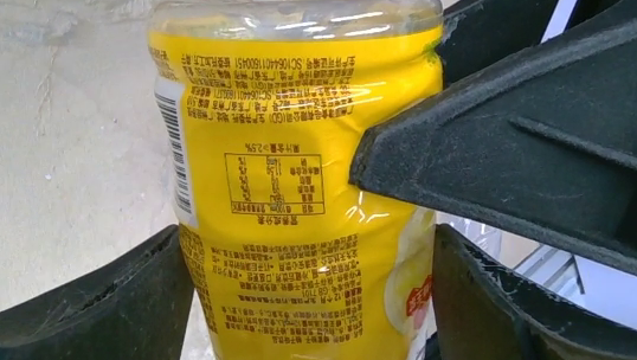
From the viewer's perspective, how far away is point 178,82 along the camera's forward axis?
99 millimetres

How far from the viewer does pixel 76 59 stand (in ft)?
1.17

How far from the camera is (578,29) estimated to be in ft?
0.35

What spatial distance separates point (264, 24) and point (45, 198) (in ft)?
0.98

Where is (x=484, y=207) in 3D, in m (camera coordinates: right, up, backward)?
(0.037, -0.006, -0.113)

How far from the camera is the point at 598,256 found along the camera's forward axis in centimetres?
11.7

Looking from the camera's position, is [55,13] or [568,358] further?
[55,13]

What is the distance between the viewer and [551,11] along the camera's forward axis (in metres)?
0.17

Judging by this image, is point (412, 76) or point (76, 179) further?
point (76, 179)

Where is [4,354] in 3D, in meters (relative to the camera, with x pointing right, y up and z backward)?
(-0.038, -0.021, -0.063)

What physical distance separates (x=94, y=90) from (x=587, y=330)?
35.7 centimetres

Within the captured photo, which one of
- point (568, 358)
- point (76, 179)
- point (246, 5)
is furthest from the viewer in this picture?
point (76, 179)

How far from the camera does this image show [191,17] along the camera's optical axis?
0.09 metres

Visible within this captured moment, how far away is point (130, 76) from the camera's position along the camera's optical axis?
37.5 centimetres

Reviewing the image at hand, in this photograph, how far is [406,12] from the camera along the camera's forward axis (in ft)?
0.33

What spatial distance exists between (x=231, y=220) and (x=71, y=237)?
0.909 feet

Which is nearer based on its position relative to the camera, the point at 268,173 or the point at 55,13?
the point at 268,173

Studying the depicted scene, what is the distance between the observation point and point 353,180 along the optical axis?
10.4 centimetres

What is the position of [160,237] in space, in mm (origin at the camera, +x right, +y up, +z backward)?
(-39, -14, -129)

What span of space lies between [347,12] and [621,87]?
6.6 cm

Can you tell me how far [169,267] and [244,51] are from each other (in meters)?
0.06

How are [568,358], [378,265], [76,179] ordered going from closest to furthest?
[568,358] → [378,265] → [76,179]
